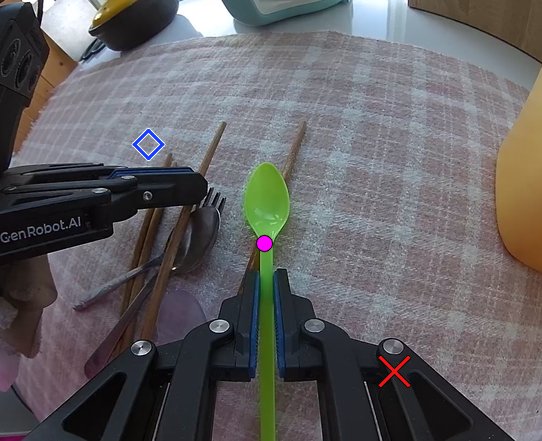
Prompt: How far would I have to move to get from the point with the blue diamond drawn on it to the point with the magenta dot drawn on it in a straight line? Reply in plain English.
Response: The straight-line distance between the point with the blue diamond drawn on it and the point with the magenta dot drawn on it is 5.8 inches.

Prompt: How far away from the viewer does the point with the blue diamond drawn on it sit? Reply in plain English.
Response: The estimated depth of the point with the blue diamond drawn on it from the camera is 7.8 inches.

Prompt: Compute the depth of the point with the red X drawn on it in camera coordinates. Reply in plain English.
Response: The point with the red X drawn on it has a depth from the camera of 2.2 inches.

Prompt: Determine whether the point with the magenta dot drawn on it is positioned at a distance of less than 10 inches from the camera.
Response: Yes.

